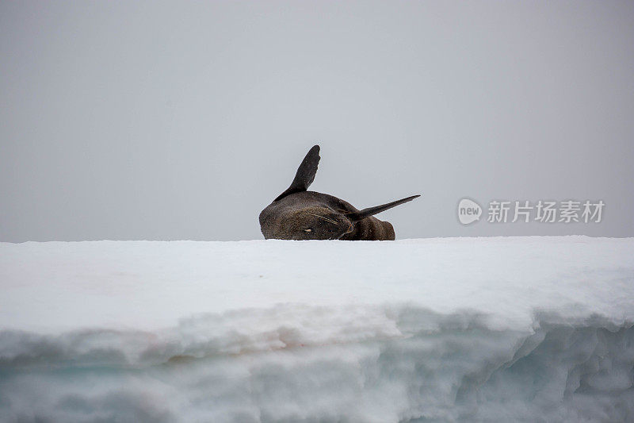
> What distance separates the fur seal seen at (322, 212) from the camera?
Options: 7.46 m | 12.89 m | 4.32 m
4.32 m
